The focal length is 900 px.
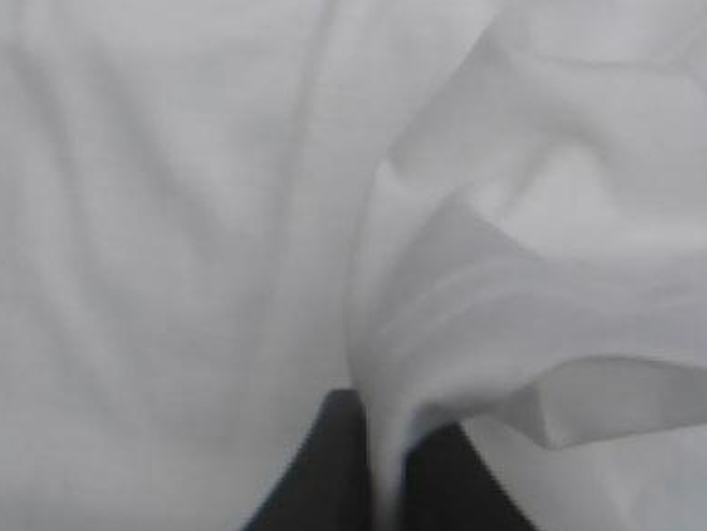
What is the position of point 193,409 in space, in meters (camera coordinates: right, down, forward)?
(-0.040, 0.036, 0.231)

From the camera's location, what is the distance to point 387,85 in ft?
0.712

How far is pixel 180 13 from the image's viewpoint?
0.234 m

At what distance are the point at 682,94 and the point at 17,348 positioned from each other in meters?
0.180

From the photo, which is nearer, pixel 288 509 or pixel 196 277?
pixel 288 509

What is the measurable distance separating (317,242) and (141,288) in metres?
0.050

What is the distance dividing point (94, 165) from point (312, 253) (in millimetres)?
67

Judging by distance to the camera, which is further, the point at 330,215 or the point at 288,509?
the point at 330,215

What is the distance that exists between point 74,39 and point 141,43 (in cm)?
2.1

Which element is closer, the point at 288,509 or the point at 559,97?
the point at 288,509

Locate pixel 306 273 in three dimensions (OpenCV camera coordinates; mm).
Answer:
(-12, 2, 224)

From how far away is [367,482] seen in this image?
9.8 cm

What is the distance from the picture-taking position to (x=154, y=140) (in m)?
0.238

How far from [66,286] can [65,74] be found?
58mm

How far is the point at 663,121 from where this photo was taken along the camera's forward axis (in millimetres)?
195

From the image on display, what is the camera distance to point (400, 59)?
21.6 centimetres

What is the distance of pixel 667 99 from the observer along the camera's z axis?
7.74 inches

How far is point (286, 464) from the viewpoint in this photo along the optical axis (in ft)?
0.733

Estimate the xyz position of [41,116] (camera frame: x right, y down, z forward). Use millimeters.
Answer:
(-85, -41, 248)

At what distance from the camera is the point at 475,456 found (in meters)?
0.100

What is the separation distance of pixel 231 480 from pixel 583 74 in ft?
0.420
